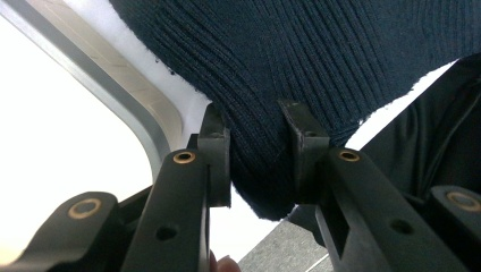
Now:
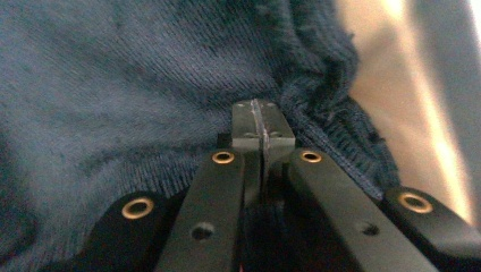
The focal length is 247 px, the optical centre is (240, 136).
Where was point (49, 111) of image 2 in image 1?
out of view
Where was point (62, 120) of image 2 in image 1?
out of view
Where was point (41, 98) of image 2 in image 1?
out of view
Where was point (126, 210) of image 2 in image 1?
on the gripper
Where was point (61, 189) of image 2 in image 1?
out of view
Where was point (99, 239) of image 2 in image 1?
on the gripper
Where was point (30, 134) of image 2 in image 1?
out of view
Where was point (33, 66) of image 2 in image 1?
out of view
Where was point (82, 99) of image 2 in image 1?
out of view
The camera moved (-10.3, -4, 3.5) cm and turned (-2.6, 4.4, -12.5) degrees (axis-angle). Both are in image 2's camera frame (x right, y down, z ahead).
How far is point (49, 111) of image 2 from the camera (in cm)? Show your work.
In image 1: out of view, so can't triangulate
Depth ≈ 12.6 cm
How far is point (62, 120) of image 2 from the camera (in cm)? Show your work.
In image 1: out of view, so can't triangulate
Depth ≈ 12.8 cm
